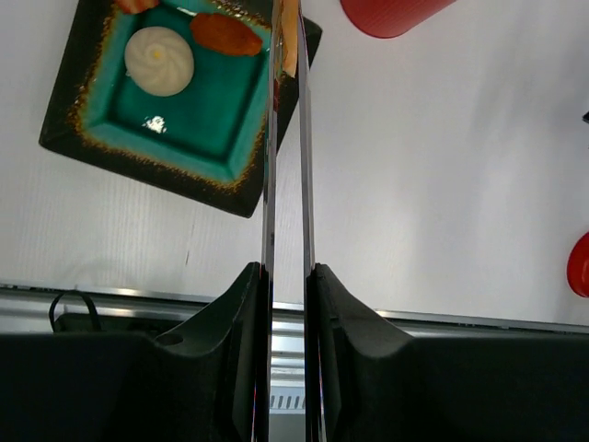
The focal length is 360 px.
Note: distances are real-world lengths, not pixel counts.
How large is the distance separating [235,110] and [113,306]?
0.805 feet

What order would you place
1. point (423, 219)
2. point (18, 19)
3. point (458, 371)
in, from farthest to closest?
point (423, 219) → point (18, 19) → point (458, 371)

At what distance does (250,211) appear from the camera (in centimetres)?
37.6

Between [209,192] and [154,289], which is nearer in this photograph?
[209,192]

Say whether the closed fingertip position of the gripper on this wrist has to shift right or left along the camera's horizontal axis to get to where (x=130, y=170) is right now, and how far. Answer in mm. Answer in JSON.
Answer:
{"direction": "left", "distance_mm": 157}

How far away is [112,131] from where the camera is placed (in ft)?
1.105

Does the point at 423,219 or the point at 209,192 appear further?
the point at 423,219

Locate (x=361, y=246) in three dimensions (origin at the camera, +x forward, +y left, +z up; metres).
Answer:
(0.435, -0.079, -0.027)

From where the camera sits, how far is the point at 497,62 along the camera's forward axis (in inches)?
16.64

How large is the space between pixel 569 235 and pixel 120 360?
2.029 feet

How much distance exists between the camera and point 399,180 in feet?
1.403

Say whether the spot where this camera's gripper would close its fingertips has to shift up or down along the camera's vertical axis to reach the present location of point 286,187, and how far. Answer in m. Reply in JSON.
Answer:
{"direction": "up", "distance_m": 0.060}

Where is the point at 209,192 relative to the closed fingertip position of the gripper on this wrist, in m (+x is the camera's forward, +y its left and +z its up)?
(0.216, 0.086, 0.051)

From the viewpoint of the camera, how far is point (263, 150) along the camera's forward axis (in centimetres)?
36.8

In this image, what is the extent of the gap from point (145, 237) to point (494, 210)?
42.9 cm

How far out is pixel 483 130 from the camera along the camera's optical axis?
0.438 metres

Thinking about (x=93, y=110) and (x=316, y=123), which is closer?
(x=93, y=110)

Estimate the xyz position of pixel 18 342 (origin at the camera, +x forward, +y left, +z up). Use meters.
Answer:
(0.033, 0.026, -0.011)

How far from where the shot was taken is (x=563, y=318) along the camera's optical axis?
0.532m

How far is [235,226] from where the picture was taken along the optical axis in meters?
0.396

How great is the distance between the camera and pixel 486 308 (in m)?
0.497

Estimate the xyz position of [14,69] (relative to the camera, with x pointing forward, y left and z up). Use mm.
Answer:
(320, 254, 139)

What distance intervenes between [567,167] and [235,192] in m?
0.442

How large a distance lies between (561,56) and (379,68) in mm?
244

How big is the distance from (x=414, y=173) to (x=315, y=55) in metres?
0.177

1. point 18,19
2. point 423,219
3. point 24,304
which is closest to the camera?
point 18,19

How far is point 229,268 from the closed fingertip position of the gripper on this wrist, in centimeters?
26.8
